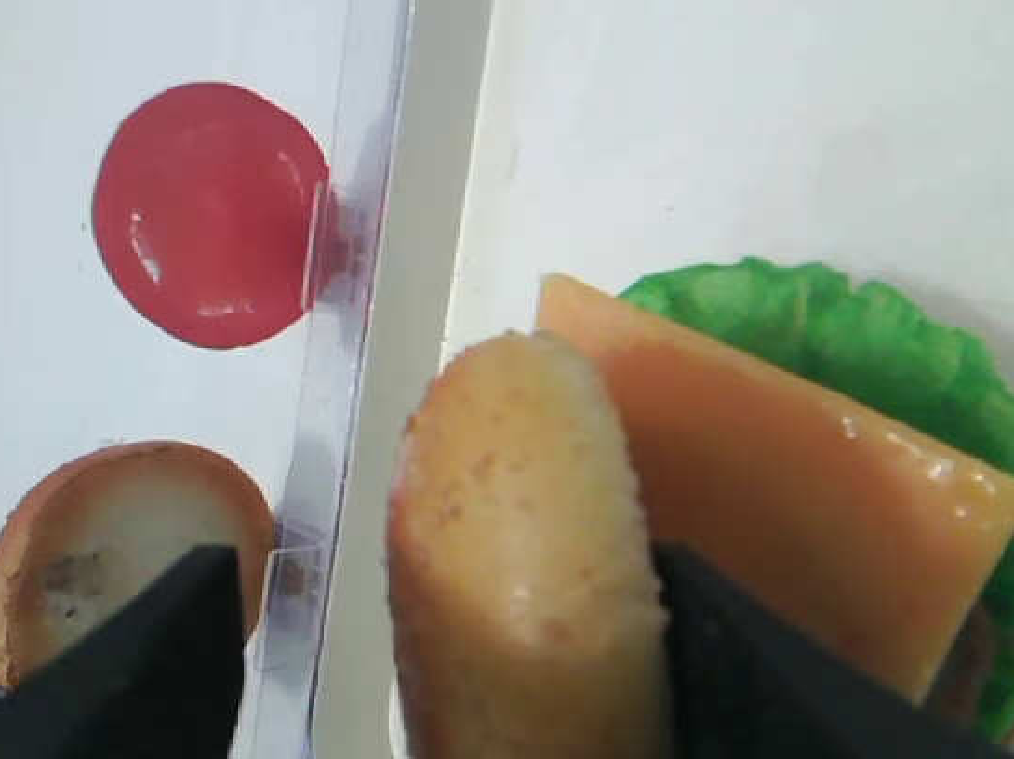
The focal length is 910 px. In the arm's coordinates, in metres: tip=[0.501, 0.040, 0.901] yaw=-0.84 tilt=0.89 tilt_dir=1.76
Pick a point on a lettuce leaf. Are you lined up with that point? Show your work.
Lettuce leaf: pixel (864, 343)
Spot straight below the gripper: (437, 603)
Error right in the image ≈ 0.021 m
Error up in the image ≈ 0.042 m
Image right, in the arm's axes = (cos(yaw), sin(yaw)) = (cos(-0.84), sin(-0.84)) = (0.667, -0.745)
Image up, in the arm's axes = (-sin(yaw), cos(yaw)) = (0.745, 0.667)
Move = error right × image right + error up × image up = 0.021 × (0.667, -0.745) + 0.042 × (0.745, 0.667) = (0.045, 0.012) m
Goal = tip + move = (0.501, 0.040) + (0.045, 0.012) = (0.546, 0.052) m
Distance to move = √(0.045² + 0.012²) = 0.047 m
Lined up (within 0.02 m)? 0.047 ≥ 0.02, so no
